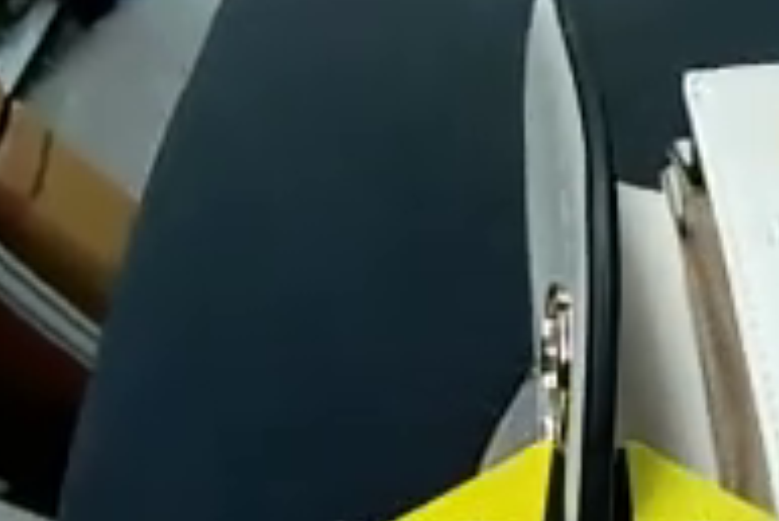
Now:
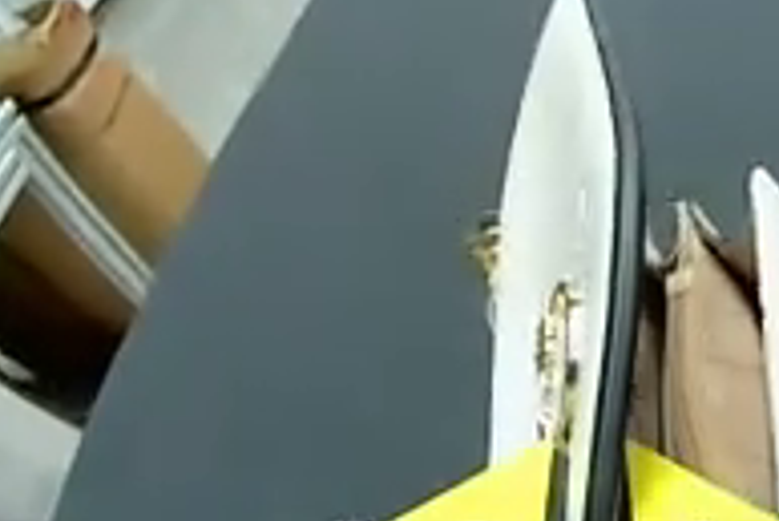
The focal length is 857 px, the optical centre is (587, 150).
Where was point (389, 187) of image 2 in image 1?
[354, 129]
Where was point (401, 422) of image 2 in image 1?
[430, 358]
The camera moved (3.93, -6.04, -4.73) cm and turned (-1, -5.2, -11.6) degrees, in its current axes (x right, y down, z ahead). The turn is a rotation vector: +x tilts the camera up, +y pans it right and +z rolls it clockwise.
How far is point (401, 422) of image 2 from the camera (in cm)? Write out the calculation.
Same point in image 1: (430, 358)
Lens distortion: too large to triangulate
Estimated depth: about 36.9 cm
